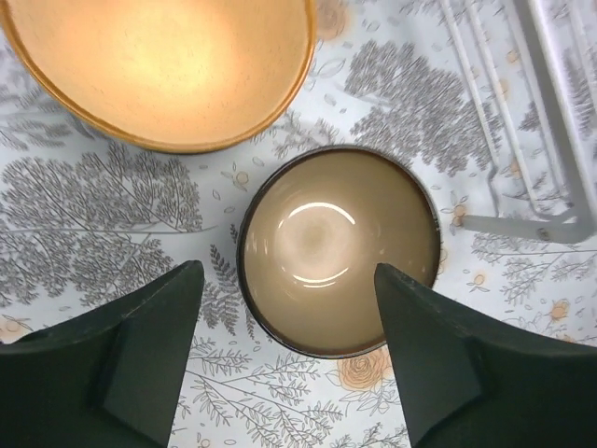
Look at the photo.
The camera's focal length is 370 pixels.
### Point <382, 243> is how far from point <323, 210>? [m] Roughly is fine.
0.04 metres.

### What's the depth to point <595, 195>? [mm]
173 millimetres.

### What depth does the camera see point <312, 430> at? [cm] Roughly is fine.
26 centimetres.

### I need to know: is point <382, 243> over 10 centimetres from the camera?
Yes.

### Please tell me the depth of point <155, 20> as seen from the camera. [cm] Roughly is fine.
17 centimetres.

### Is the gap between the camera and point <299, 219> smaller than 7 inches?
No.

